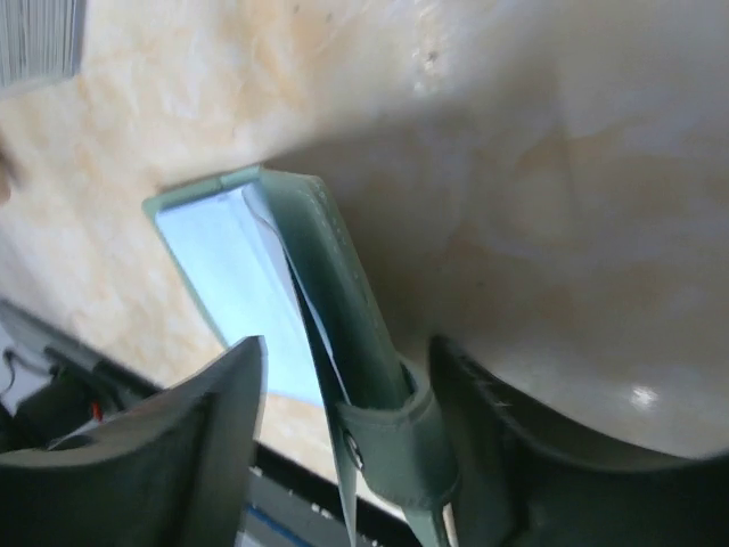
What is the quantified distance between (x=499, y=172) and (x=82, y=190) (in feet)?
0.81

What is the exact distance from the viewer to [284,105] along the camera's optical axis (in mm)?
140

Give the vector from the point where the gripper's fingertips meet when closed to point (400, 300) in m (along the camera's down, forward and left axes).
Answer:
(-0.013, 0.003, -0.016)

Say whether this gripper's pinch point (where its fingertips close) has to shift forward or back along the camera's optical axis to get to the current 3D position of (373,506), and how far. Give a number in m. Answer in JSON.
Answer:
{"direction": "forward", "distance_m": 0.104}

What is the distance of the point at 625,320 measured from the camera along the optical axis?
0.11 metres

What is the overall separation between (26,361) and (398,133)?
83.1 cm

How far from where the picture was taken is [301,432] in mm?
252

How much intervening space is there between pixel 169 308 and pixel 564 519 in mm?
259

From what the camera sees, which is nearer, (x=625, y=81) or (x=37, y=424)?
(x=625, y=81)

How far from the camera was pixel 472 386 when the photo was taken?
103mm

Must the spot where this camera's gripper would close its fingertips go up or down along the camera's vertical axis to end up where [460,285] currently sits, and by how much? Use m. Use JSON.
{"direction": "up", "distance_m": 0.018}

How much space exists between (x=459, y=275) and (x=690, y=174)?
0.192 ft

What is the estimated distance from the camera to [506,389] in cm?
10.2

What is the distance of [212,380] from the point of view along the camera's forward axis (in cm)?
10.4

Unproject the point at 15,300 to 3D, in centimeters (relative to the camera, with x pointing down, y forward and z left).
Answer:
(3.3, 59.4, 42.9)

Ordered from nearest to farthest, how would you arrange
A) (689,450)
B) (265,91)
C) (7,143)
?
1. (689,450)
2. (265,91)
3. (7,143)

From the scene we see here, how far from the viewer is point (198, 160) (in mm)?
181

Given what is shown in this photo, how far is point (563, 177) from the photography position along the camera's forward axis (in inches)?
3.98

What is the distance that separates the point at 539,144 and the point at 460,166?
2.0 cm

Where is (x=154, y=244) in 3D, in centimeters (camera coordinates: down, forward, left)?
(-1.5, 24.6, 10.6)

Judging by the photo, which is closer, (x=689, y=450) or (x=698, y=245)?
(x=698, y=245)

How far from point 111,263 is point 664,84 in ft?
0.99

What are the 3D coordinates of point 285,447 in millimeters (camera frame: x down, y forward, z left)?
(98, 277, 45)

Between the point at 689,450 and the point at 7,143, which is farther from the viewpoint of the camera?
the point at 7,143

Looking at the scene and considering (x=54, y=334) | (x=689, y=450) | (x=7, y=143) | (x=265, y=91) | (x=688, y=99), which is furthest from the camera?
(x=54, y=334)

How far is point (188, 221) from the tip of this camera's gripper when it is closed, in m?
0.08

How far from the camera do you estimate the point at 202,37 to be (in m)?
0.15
